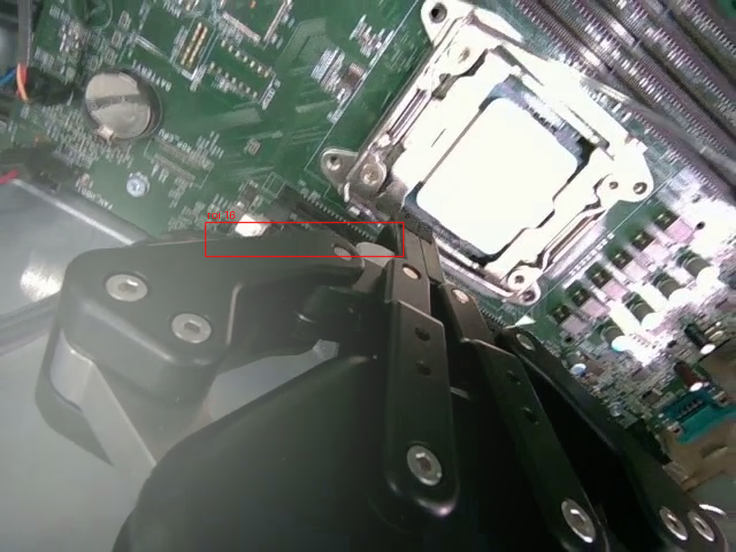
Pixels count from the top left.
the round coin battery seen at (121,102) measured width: 23 mm
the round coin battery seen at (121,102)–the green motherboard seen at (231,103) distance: 34 mm
